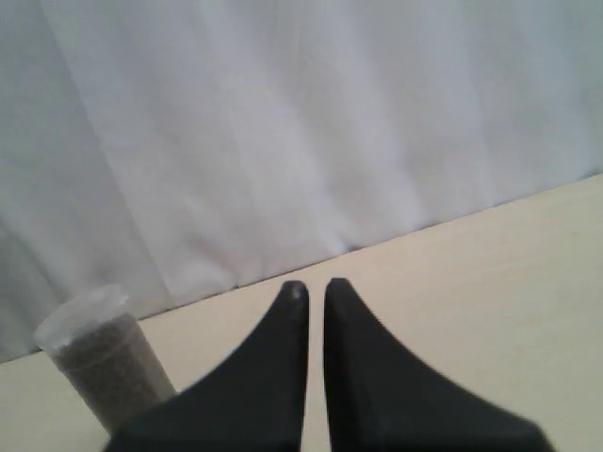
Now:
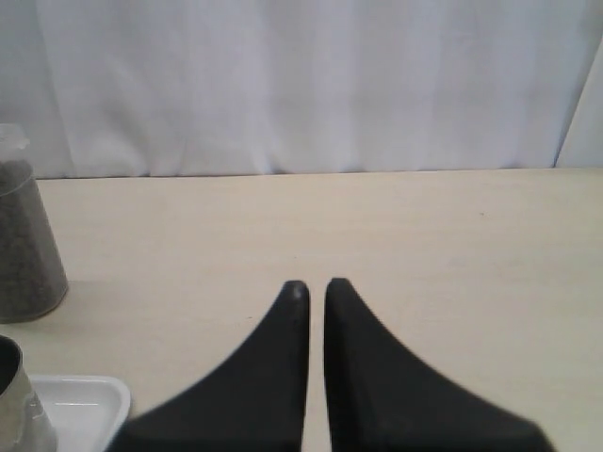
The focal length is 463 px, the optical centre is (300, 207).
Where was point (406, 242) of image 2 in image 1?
[501, 285]
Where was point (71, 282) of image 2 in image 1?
hidden
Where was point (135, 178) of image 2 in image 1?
[226, 293]
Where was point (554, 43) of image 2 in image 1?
[584, 43]
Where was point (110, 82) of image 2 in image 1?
[184, 216]
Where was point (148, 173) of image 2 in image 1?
[236, 285]
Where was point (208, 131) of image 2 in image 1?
[278, 231]
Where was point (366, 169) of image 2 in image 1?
[438, 221]
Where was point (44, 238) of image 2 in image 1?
[159, 378]
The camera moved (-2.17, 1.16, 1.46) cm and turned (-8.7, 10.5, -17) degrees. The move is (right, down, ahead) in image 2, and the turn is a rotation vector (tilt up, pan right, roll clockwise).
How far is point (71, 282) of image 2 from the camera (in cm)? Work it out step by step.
Same point in image 1: hidden, so can't triangulate
Depth ≈ 50.0 cm
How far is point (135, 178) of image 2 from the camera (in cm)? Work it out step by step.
Same point in image 1: (226, 293)
Lens distortion: small
With the camera's turn undone = (226, 293) rotated by (8.7, -10.5, 17) degrees = (125, 186)
Parallax in x = 125 − 135 = -10 px
Pixels from centre = 125 − 300 = -175 px
Depth = (focal length × move right − pixels from centre × move ahead) / parallax = (463 × (-2.17) − (-175) × 1.46) / (-10) = (-1004.71 − (-255.5)) / (-10) = -749.21 / (-10) = 74.9 cm
